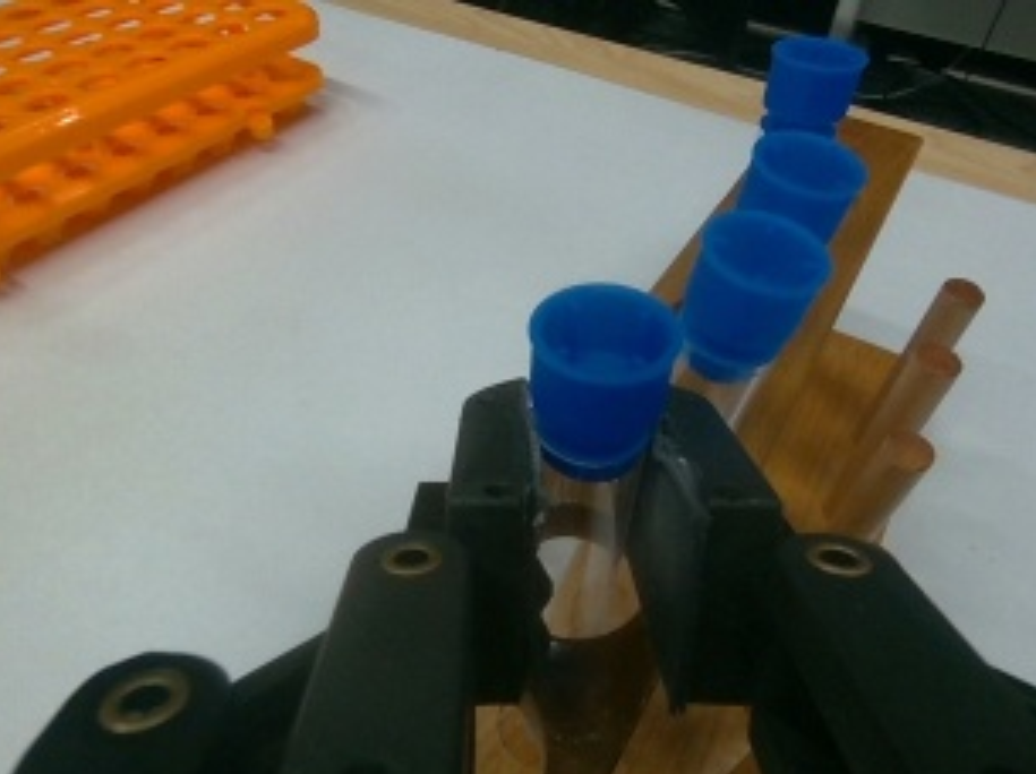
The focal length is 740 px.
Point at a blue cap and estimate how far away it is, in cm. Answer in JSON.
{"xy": [602, 327], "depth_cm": 8.0}
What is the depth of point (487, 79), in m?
0.405
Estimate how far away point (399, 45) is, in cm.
43.6
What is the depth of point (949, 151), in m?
0.400
